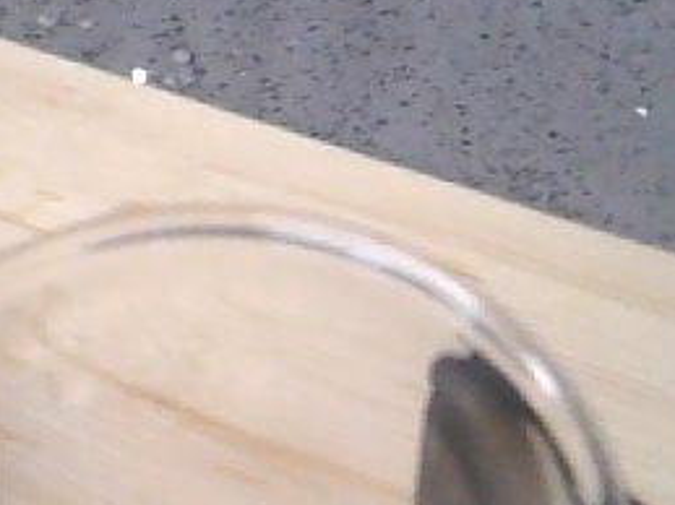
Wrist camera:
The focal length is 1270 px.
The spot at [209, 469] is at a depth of 15.0 centimeters.
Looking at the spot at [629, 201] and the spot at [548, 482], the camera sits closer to the spot at [548, 482].
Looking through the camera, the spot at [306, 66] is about 31.1 centimeters away.
